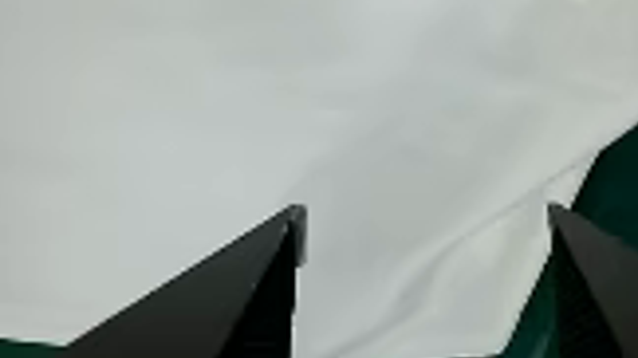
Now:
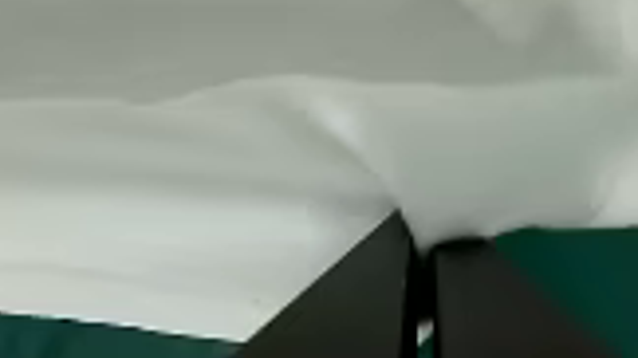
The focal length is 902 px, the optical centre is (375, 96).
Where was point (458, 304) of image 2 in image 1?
on the gripper
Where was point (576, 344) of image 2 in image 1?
on the gripper
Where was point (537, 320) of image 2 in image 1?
on the gripper
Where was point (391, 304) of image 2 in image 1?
on the gripper
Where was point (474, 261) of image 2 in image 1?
on the gripper
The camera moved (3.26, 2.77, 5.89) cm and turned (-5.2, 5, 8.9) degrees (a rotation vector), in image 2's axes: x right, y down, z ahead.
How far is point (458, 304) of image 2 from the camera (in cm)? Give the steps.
In image 1: it moves with the camera, so can't triangulate
Estimated depth ≈ 12.4 cm
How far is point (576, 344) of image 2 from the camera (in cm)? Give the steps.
In image 1: it moves with the camera, so can't triangulate
Estimated depth ≈ 11.0 cm
